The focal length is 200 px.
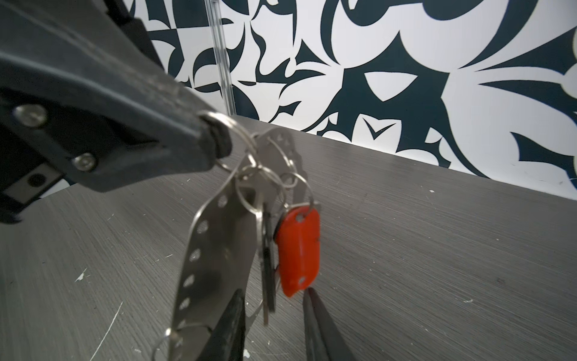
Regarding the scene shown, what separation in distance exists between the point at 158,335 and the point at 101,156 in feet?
0.814

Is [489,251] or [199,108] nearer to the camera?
[199,108]

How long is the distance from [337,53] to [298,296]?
52.4 centimetres

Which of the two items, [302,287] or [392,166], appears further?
[392,166]

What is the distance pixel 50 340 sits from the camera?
243mm

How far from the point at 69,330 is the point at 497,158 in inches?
30.47

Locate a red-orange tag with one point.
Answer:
(298, 253)

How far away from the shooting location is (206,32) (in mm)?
705

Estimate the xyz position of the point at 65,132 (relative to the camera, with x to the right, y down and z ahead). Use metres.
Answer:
(-0.075, -0.016, 0.071)

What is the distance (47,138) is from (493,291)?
0.420 metres

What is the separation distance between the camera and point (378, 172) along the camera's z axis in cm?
47.4

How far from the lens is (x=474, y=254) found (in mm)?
293

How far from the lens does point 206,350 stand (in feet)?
0.204

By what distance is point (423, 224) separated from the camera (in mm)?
341

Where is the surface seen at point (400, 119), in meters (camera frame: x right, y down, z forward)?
(0.301, -0.143, 0.494)

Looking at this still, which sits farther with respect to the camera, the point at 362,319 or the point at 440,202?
the point at 440,202

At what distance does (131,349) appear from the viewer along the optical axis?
230 mm

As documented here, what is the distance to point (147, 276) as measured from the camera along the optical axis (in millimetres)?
300
